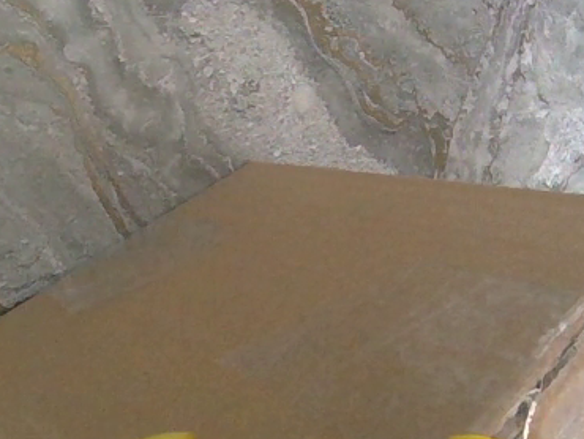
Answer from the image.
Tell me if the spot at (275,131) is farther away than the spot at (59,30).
Yes.
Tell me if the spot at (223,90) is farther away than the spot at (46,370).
Yes.
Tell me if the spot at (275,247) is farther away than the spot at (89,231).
No.
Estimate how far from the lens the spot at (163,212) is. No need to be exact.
Looks like 23 cm.
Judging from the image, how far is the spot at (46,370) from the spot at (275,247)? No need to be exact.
That's roughly 7 cm.
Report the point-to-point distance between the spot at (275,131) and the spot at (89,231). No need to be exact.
Around 9 cm.
